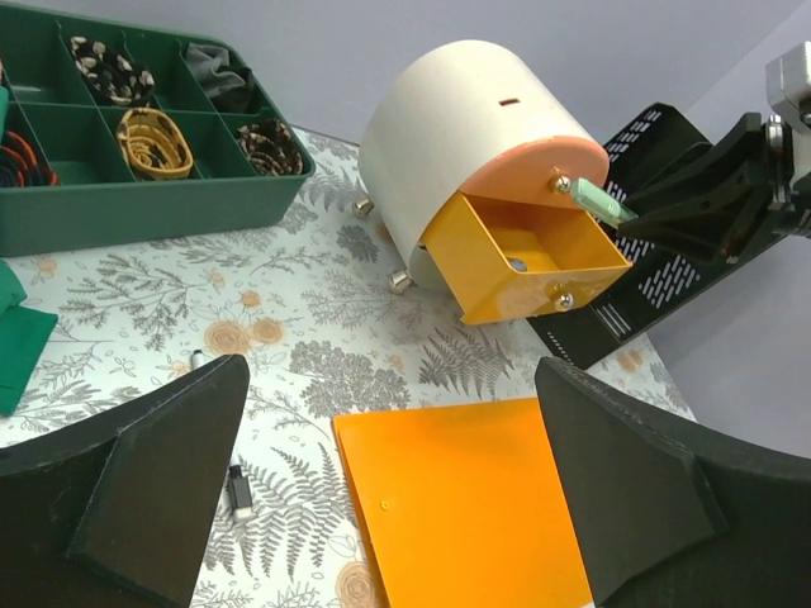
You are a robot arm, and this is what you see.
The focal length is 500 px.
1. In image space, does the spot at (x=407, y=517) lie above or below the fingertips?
In the image, the spot at (x=407, y=517) is below the fingertips.
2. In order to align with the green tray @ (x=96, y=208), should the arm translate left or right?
Left, that's it.
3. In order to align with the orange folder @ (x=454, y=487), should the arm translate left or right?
Right, that's it.
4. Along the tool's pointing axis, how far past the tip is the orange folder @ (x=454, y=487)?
0.089m.
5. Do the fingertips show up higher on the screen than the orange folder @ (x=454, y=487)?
Yes.
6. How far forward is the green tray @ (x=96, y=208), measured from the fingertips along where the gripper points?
0.231m in the pointing direction.
